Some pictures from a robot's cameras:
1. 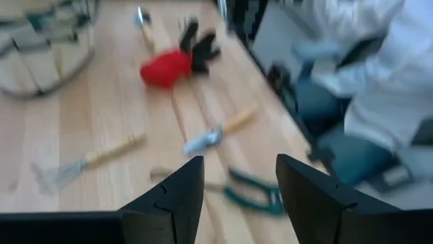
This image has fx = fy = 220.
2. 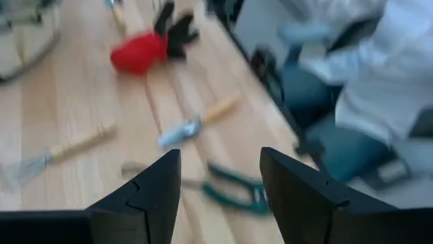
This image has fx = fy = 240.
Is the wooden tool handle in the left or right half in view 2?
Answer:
Left
